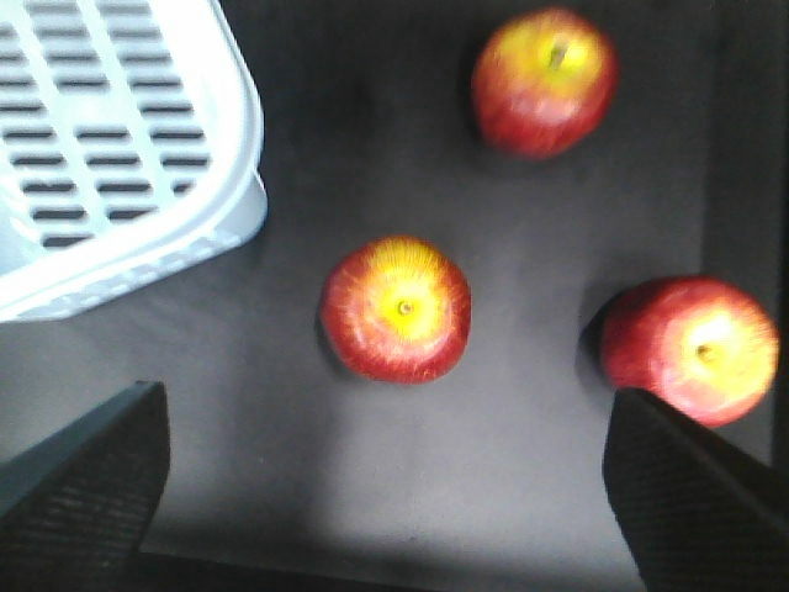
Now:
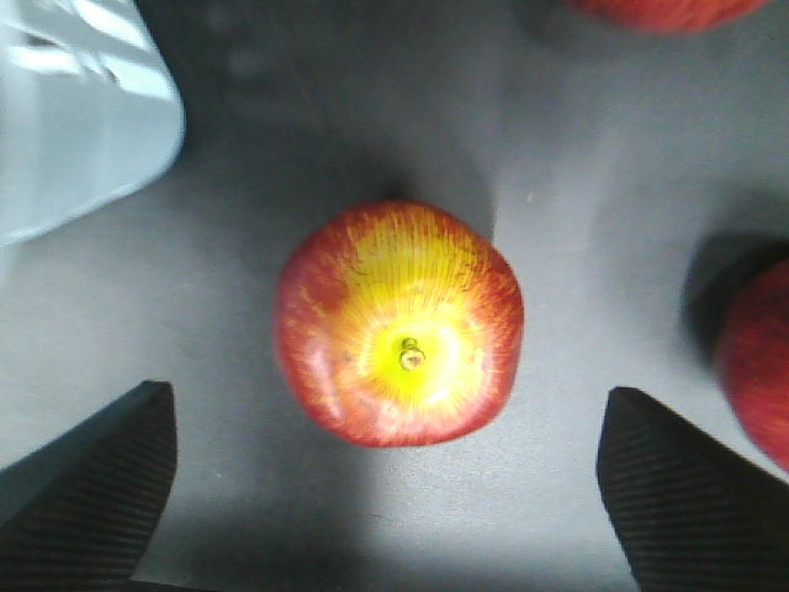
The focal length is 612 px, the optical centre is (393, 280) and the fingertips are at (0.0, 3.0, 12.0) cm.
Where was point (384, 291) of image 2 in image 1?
[390, 268]
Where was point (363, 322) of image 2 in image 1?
[379, 284]
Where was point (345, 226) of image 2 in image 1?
[368, 243]
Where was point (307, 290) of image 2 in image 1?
[347, 270]
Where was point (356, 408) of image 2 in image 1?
[373, 335]
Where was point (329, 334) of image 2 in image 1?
[360, 290]
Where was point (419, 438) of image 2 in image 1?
[410, 362]
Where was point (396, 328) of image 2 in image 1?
[397, 289]
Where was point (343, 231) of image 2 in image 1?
[366, 244]
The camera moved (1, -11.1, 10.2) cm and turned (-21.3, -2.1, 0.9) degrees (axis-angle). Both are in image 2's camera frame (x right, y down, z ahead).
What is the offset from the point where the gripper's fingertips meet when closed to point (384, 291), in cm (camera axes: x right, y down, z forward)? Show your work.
Match in image 1: (390, 268)
Lens distortion: small
Without the rotation = (390, 268) rotated by (21.3, 2.1, -0.9) degrees = (411, 27)
Disparity in y = 27 − 291 = -264 px
Pixels from centre = 27 − 280 = -253 px
Depth = (focal length × move down − pixels from centre × move ahead) ÷ disparity = (612 × (-11.1) − (-253) × 10.2) ÷ (-264) = (-6793.2 − (-2580.6)) ÷ (-264) = -4212.6 ÷ (-264) = 16.0 cm
Right of the camera = (x − centre x) × depth ÷ focal length = (384 − 393) × 16.0 ÷ 612 = -0.2 cm
Down from the camera = (y − centre y) × depth ÷ focal length = (291 − 280) × 16.0 ÷ 612 = 0.3 cm
From the fingertips = (right, down, depth) − fingertips = (-0.2, 0.3, 16.0) − (0.0, 3.0, 12.0) = (-0.2, -2.7, 4.0) cm
If I closed now, would that point be between the fingertips? no
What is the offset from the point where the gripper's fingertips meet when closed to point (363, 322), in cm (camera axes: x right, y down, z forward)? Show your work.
Match in image 1: (379, 284)
Lens distortion: small
Without the rotation = (379, 284) rotated by (21.3, 2.1, -0.9) degrees = (400, 46)
Disparity in y = 46 − 322 = -276 px
Pixels from centre = 46 − 280 = -234 px
Depth = (focal length × move down − pixels from centre × move ahead) ÷ disparity = (612 × (-11.1) − (-234) × 10.2) ÷ (-276) = (-6793.2 − (-2386.8)) ÷ (-276) = -4406.4 ÷ (-276) = 16.0 cm
Right of the camera = (x − centre x) × depth ÷ focal length = (363 − 393) × 16.0 ÷ 612 = -0.8 cm
Down from the camera = (y − centre y) × depth ÷ focal length = (322 − 280) × 16.0 ÷ 612 = 1.1 cm
From the fingertips = (right, down, depth) − fingertips = (-0.8, 1.1, 16.0) − (0.0, 3.0, 12.0) = (-0.8, -1.9, 4.0) cm
If I closed now, would that point be between the fingertips? no
